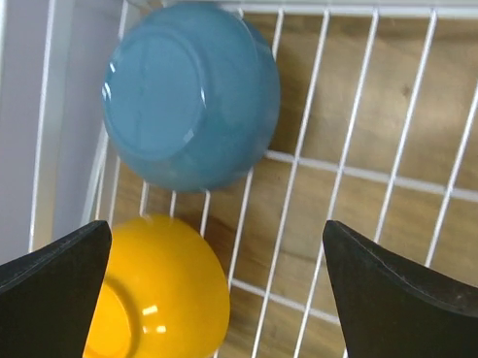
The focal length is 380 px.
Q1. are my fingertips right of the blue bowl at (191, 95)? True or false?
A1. true

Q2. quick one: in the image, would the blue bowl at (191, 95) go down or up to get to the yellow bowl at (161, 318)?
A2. down

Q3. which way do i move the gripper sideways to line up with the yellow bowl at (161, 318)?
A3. left

